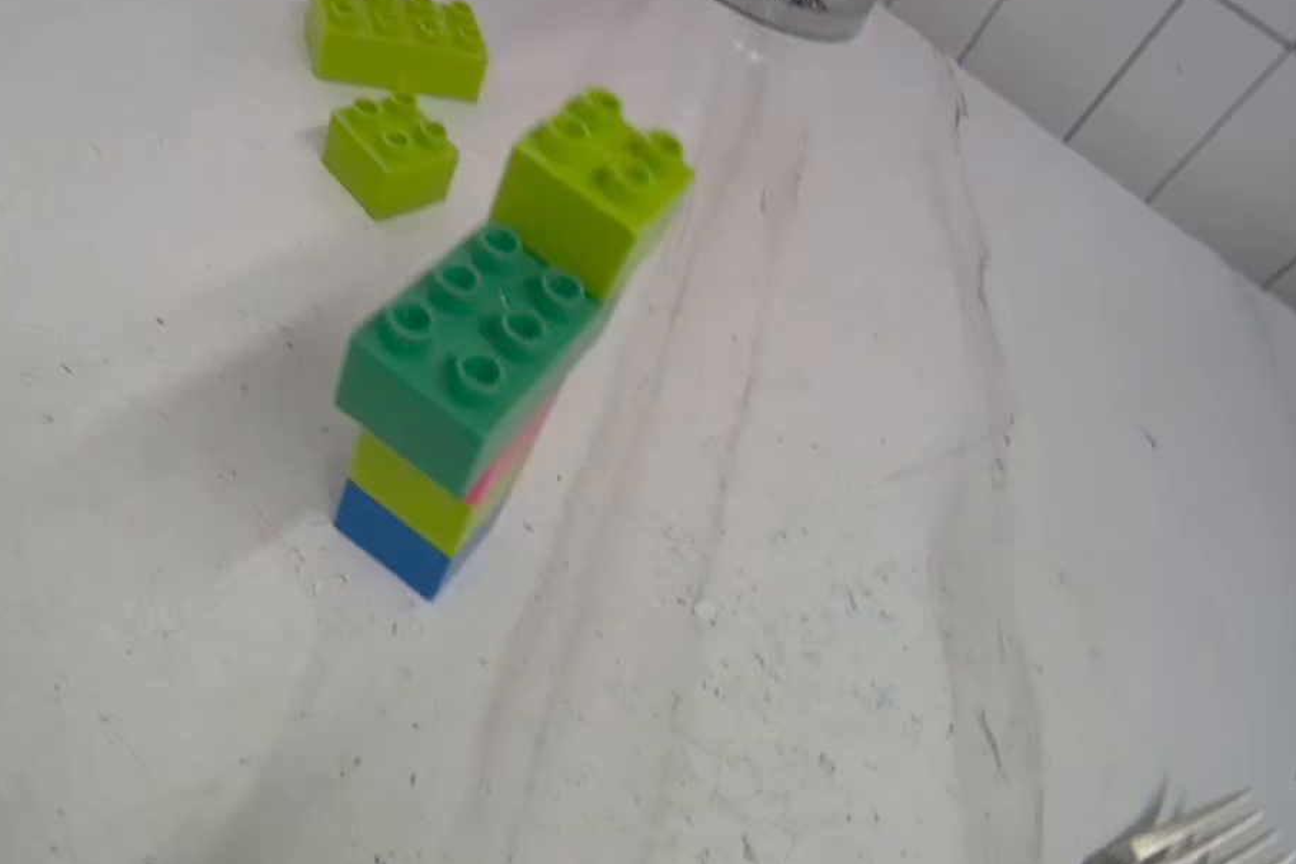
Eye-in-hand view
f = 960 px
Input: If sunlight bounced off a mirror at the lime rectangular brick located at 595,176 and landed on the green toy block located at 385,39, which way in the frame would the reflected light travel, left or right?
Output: left
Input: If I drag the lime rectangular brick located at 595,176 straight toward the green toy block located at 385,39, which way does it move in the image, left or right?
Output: left
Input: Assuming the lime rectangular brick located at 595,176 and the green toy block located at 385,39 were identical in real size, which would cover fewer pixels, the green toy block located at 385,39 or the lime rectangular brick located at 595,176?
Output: the green toy block
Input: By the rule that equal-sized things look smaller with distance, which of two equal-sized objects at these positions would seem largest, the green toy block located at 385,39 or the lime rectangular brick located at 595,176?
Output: the lime rectangular brick
